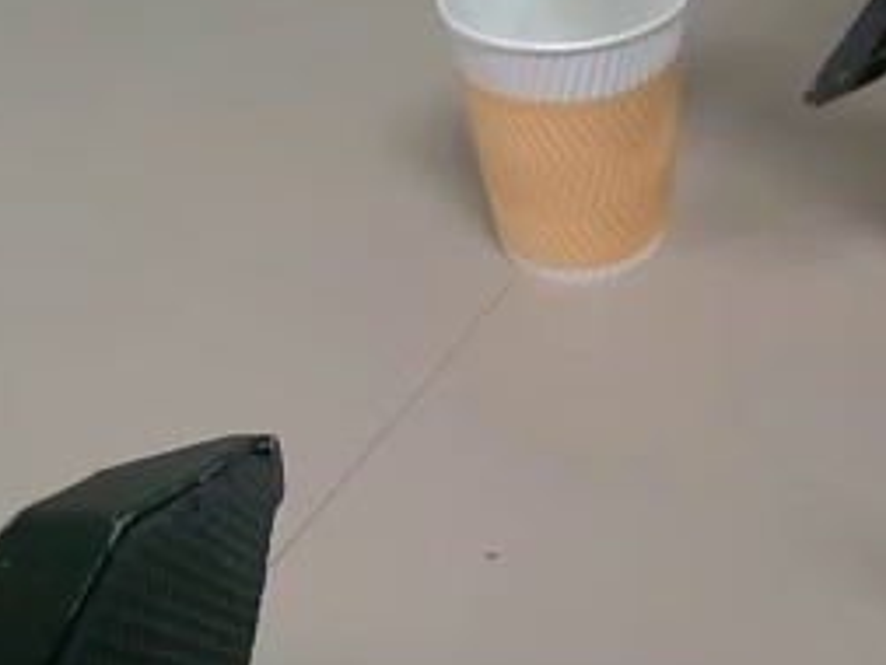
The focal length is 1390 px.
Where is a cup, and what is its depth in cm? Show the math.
Position in the image: (558, 211)
Edge pixels: (471, 110), (681, 110)
Size in pixels = 681 - 471 = 210 px
True size ≈ 6.0 cm
Distance = focal length * true size / size in pixels = 1390 * 6.0 / 210 = 39.7 cm
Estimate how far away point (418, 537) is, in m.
0.35
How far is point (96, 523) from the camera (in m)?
0.08
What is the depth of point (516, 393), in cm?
38.5
